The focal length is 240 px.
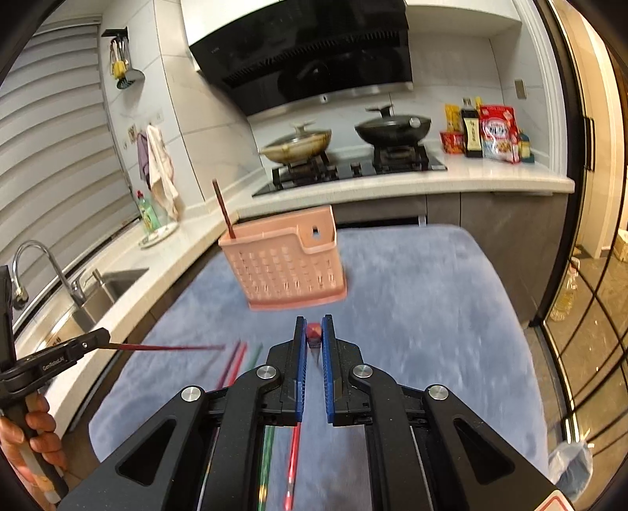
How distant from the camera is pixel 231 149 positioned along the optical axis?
1095 millimetres

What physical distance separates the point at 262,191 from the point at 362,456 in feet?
3.169

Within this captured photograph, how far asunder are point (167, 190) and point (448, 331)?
3.442 feet

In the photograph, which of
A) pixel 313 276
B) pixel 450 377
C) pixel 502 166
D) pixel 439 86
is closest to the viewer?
pixel 450 377

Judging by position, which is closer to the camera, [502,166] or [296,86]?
[502,166]

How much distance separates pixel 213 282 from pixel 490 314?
58.2 cm

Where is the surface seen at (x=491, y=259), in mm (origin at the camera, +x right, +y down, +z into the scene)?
(674, 8, 750)

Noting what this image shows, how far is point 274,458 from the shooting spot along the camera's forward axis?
20.3cm

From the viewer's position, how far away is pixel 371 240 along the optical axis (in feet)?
1.845

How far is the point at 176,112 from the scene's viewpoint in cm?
72.9

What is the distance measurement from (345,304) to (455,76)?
1.291 m

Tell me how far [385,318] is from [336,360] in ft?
0.976

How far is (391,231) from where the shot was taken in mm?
576

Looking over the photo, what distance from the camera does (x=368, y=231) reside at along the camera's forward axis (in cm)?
60.5

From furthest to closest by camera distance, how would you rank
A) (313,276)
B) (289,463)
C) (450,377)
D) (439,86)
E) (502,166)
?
(439,86)
(502,166)
(313,276)
(450,377)
(289,463)

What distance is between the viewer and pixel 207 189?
3.052ft

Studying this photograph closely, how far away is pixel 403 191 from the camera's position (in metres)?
0.709

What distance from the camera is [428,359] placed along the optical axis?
0.894 ft

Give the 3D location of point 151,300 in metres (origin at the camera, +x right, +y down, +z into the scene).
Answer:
(-0.408, 0.109, 0.506)

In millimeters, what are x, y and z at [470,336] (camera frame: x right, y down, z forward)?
(219, 112, 277)

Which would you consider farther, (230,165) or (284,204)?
(230,165)

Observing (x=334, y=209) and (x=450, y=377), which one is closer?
(x=450, y=377)

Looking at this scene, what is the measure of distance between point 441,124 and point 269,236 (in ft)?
3.889
